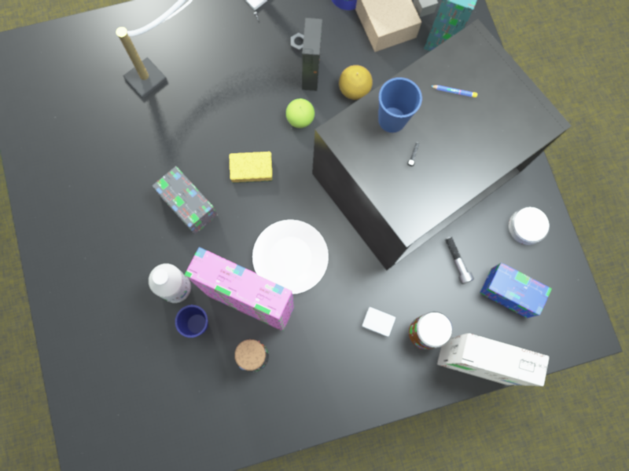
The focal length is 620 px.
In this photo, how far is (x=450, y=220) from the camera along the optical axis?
56.04 inches

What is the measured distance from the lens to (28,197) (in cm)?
142.7

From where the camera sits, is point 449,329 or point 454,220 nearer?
point 449,329

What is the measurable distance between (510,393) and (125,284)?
1339mm

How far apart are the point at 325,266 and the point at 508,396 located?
3.354 ft

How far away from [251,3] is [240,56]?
14.0 cm

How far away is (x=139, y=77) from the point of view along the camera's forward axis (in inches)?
58.49

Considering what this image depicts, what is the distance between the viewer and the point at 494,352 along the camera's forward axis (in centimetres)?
116.6

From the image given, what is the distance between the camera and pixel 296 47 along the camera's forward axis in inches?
59.36

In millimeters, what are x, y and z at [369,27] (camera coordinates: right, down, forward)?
(134, -509, 1507)

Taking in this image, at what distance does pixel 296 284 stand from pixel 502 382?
500 mm

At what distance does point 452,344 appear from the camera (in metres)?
1.276

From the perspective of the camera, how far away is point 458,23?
139.4 centimetres

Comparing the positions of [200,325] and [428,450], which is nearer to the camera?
[200,325]

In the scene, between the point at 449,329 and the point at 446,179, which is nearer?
the point at 446,179

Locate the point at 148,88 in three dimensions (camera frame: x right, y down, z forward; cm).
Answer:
(-39.8, -35.4, 148.0)

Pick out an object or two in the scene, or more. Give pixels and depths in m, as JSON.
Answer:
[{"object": "jar", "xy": [251, 355], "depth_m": 1.244}, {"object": "box", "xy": [185, 199], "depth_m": 1.361}, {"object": "bolt", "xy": [459, 262], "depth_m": 1.393}]

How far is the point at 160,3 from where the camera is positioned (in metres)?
1.548
